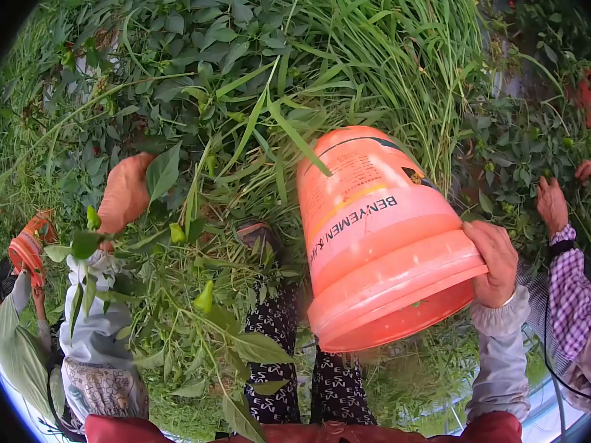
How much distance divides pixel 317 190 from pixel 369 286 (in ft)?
0.670

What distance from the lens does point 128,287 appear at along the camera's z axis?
20.8cm

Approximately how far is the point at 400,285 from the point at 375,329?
28.6 centimetres

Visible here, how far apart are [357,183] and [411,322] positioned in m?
0.339

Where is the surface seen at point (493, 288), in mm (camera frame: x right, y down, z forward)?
(233, 80, 183)

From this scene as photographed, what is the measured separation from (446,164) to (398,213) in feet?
0.889

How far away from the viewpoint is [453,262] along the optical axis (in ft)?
0.632

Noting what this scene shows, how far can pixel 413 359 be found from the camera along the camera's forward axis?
2.535 feet

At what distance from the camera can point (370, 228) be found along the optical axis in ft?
0.861

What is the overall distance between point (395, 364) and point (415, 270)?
90.5 cm

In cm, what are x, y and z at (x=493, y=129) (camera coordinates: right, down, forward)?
(44.2, -20.8, 33.0)

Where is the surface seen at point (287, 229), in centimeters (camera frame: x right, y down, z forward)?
(-2.5, 2.5, 68.2)

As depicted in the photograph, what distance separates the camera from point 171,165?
0.847ft

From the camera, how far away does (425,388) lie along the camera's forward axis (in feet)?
2.322

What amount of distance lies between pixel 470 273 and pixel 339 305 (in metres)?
0.150

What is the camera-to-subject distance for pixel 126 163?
223mm

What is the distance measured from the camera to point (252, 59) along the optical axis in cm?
32.2

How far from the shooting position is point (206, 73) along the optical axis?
23.7 centimetres
